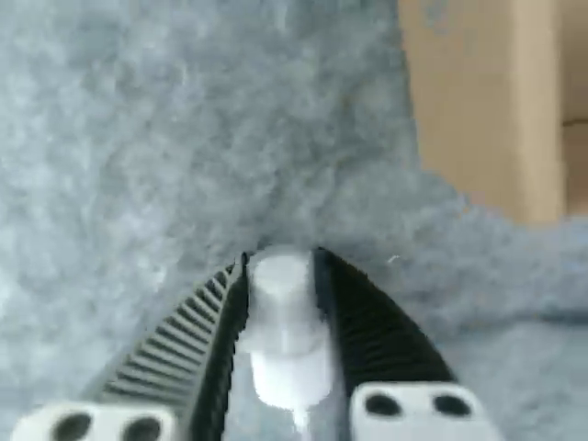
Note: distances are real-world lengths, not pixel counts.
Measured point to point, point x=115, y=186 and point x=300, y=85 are two inches apart.
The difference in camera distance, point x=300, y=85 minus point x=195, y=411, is one inch.
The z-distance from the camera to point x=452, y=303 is five inches.
